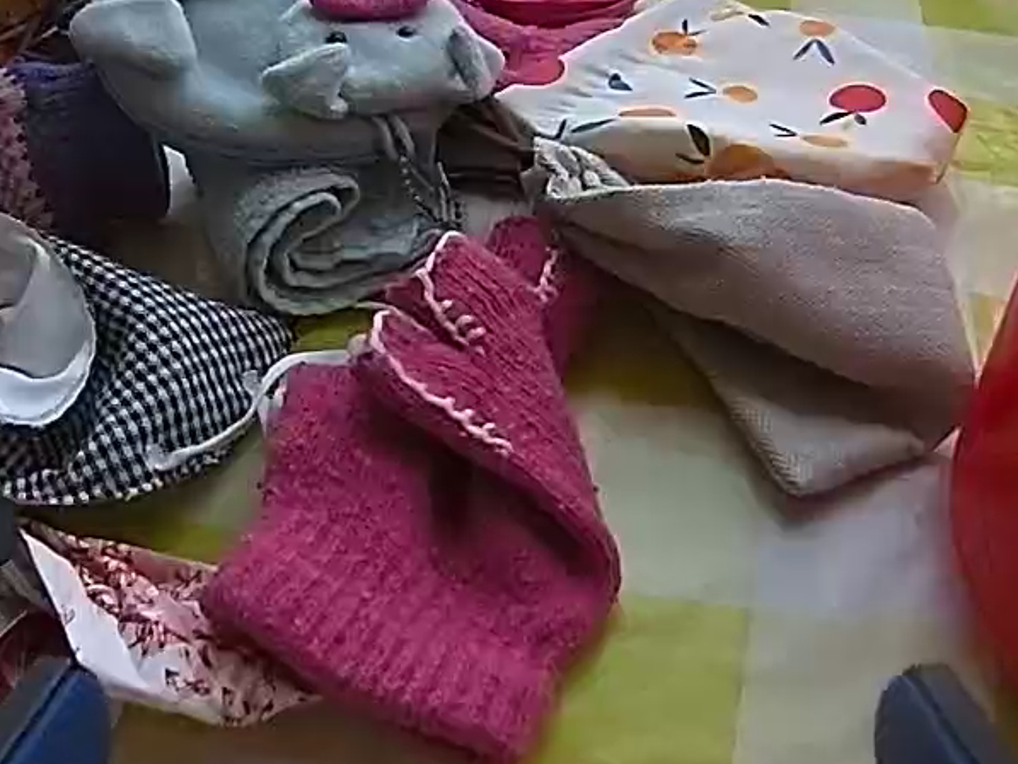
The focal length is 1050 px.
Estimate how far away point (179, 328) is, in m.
0.264
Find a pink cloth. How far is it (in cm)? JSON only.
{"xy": [427, 561], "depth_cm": 22.5}
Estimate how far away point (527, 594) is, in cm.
22.2
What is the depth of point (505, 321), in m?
0.251
